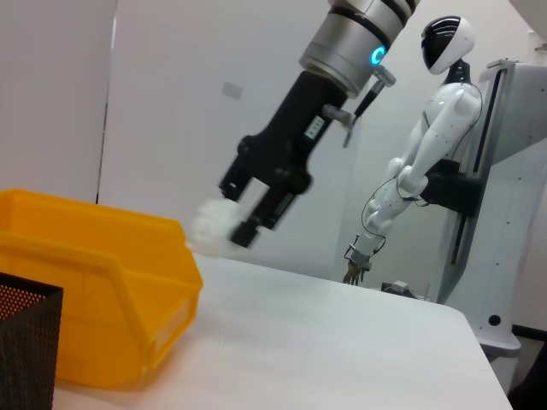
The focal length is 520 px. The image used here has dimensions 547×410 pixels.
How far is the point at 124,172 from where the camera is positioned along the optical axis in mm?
851

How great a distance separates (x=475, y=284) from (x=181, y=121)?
5.148ft

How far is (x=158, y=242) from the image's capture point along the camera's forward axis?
52.8cm

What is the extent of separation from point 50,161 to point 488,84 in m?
1.668

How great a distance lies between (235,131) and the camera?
32.03 inches

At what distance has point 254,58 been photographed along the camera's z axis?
2.583ft

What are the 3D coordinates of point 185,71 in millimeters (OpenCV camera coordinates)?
(-126, -210, 804)

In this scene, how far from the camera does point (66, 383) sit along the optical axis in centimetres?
43.5

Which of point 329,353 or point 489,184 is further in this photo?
point 489,184

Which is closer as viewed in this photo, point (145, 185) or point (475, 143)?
point (145, 185)

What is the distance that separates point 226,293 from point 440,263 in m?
1.612

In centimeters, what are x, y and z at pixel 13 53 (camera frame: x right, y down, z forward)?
(-29.4, -17.8, 60.7)

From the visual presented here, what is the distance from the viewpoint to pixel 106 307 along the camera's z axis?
0.408 metres

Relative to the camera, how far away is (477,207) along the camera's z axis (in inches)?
76.16

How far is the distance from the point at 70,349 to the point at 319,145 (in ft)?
1.613

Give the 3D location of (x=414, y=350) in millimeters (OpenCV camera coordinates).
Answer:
(170, 167, 610)

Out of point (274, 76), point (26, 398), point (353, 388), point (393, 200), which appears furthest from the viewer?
point (393, 200)

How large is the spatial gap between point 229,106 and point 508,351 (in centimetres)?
168.3

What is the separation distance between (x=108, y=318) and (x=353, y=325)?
0.337 metres

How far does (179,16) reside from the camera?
0.788m

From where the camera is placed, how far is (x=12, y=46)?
603 millimetres

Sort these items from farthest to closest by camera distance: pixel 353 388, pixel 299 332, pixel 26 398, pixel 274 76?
pixel 274 76 → pixel 299 332 → pixel 353 388 → pixel 26 398

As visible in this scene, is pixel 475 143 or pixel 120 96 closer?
pixel 120 96
